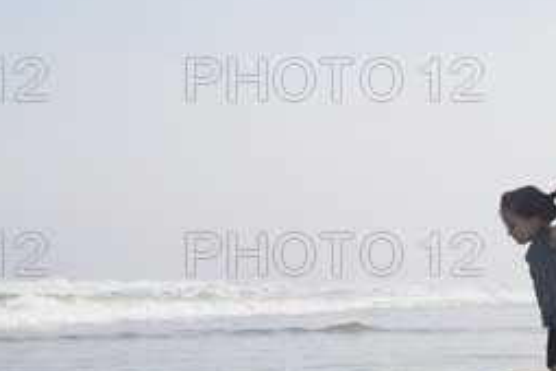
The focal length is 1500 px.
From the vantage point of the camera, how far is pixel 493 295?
4177 cm

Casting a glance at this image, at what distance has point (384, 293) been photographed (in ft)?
135

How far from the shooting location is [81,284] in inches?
1734

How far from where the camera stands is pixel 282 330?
18.7 m

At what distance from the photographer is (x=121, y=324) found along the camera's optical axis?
2300cm

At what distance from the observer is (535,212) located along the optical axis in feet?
25.2

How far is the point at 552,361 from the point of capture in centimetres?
761

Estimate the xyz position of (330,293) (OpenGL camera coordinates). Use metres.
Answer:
(1.47, -3.01, -42.01)

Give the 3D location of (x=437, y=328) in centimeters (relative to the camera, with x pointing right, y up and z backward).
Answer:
(197, -177, -1859)

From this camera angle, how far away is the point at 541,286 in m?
7.66

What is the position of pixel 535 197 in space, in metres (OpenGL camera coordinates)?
(1.33, -0.06, -7.70)

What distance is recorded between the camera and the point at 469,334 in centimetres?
1635
